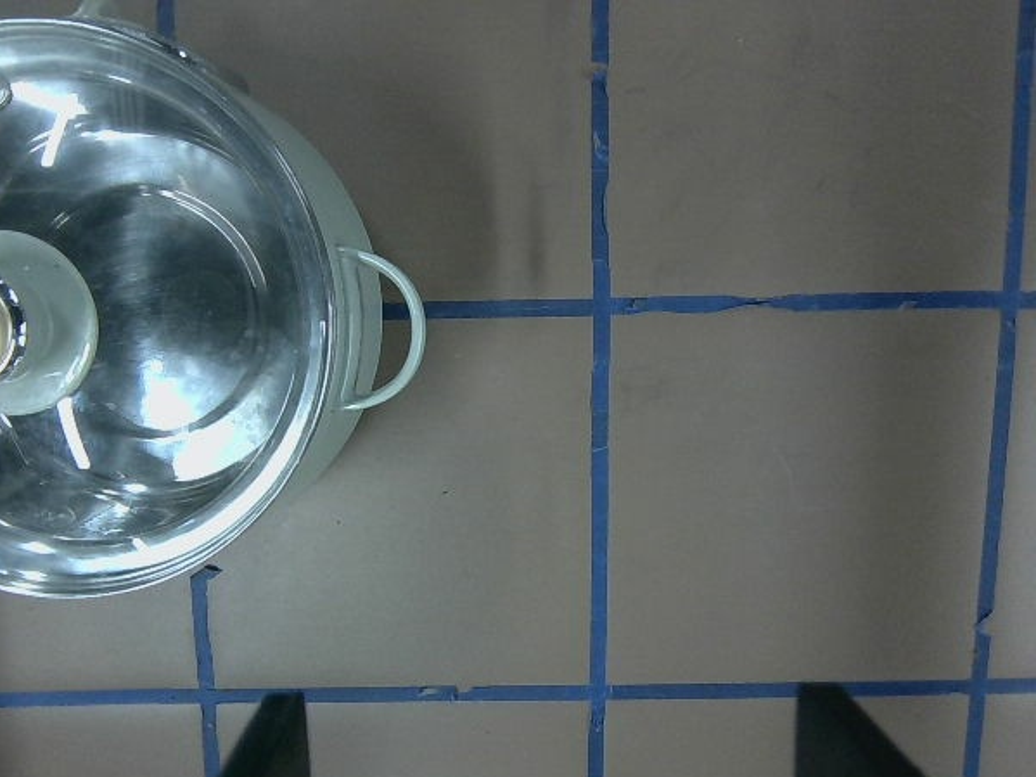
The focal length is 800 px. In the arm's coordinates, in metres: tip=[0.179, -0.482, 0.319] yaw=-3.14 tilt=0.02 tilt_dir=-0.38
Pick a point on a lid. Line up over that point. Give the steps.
Lid: at (85, 139)
Going straight down, the gripper lands at: (520, 467)
Error right in the image: about -0.204 m
Error up in the image: about 0.172 m
Image right, in the arm's axes = (cos(yaw), sin(yaw)) = (cos(-3.14), sin(-3.14)) = (-1.000, -0.002)
Image up, in the arm's axes = (-sin(yaw), cos(yaw)) = (0.002, -1.000)
Move = error right * image right + error up * image up = -0.204 * (-1.000, -0.002) + 0.172 * (0.002, -1.000) = (0.204, -0.172) m
Target = tip + move = (0.179, -0.482) + (0.204, -0.172) = (0.383, -0.654) m
Length of the move = sqrt(0.204^2 + (-0.172)^2) = 0.267 m
Lined up to begin with (within 0.02 m)? 0.267 >= 0.02, so no
